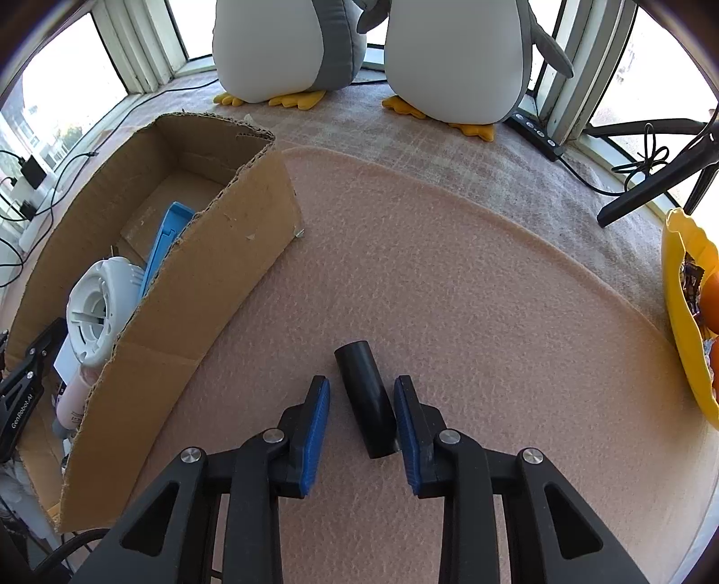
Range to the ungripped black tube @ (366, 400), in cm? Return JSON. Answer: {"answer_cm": 11.5}
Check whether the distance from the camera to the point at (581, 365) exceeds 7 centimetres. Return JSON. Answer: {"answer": true}
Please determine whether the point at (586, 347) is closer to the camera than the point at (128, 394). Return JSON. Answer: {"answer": false}
